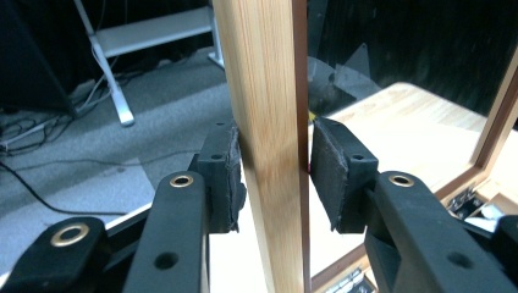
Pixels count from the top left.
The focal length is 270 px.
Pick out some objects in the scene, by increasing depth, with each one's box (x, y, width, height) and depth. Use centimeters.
- black panel: [0, 1, 73, 114]; 122.6 cm
- black cable: [1, 117, 37, 22]; 142.7 cm
- black cable: [0, 116, 73, 40]; 143.6 cm
- white metal desk frame: [75, 0, 149, 126]; 160.7 cm
- black cable: [116, 70, 31, 17]; 180.8 cm

